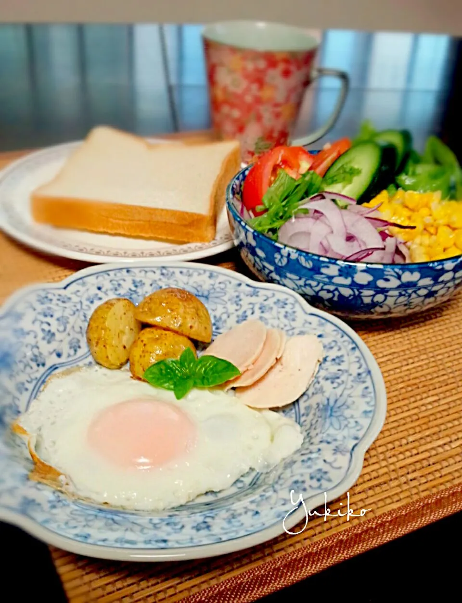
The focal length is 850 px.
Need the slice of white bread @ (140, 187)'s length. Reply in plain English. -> About 130 mm, I think.
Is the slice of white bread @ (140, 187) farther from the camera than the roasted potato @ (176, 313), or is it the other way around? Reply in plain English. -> The slice of white bread sits farther back.
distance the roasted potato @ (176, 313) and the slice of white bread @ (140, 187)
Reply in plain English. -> That's roughly 151 mm.
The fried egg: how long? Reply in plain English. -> Estimated 129 mm.
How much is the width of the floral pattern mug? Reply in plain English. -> 100 mm wide.
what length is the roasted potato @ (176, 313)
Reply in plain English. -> Somewhere around 38 mm.
